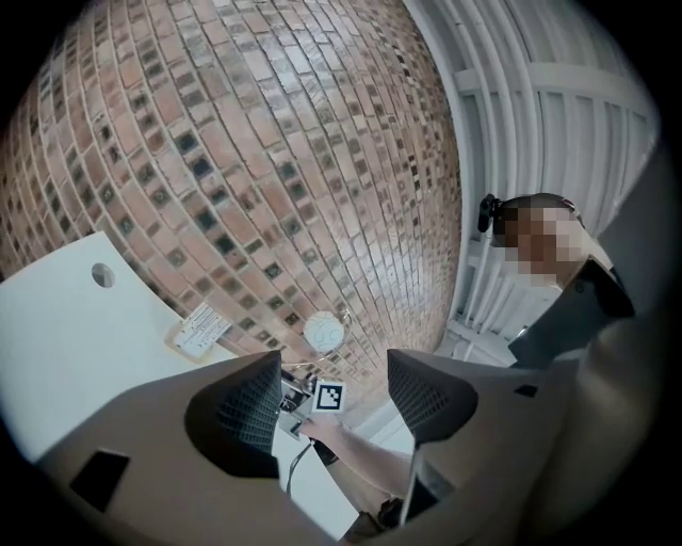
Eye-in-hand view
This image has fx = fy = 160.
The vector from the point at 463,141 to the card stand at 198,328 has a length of 164.1 cm.
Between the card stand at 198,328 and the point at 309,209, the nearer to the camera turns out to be the card stand at 198,328.
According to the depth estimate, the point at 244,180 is 33.5 cm from the camera.
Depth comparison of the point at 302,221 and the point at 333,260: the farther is the point at 333,260.
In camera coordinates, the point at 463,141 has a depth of 76.3 cm.
